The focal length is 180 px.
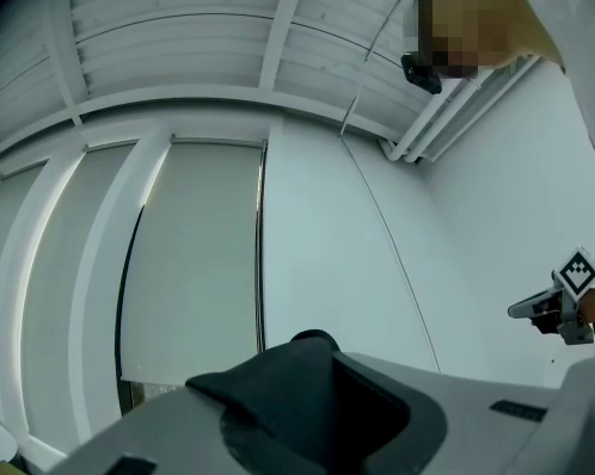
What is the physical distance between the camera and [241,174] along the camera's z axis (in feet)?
4.057

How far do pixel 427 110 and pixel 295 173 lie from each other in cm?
113.6

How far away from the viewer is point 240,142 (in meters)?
1.377

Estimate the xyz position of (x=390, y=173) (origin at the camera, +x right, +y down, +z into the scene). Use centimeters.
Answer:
(75.0, -55.3, 135.8)

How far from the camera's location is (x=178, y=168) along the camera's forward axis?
1.167 meters

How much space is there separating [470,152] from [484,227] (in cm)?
66.4

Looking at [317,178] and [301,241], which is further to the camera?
[317,178]

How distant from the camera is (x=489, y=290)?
0.812 metres

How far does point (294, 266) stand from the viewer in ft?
2.555

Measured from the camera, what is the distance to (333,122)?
1531 millimetres

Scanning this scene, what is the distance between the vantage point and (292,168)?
3.587 ft

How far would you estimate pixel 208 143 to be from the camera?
4.396 ft

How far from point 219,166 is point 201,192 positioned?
26.2 centimetres

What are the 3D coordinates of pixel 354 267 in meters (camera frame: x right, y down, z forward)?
(0.274, 0.146, 0.837)

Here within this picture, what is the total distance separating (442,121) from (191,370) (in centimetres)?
226.3

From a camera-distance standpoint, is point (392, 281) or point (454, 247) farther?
point (454, 247)

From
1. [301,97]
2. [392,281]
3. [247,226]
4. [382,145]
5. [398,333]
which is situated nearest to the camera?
[398,333]

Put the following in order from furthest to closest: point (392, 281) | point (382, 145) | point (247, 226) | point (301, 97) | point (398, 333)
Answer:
1. point (382, 145)
2. point (301, 97)
3. point (247, 226)
4. point (392, 281)
5. point (398, 333)

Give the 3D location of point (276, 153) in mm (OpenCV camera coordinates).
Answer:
(-139, -531, 1115)

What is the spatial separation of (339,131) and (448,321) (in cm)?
171.0

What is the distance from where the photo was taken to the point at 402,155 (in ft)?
4.802

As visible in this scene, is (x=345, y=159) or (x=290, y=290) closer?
(x=290, y=290)

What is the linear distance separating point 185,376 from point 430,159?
2361mm
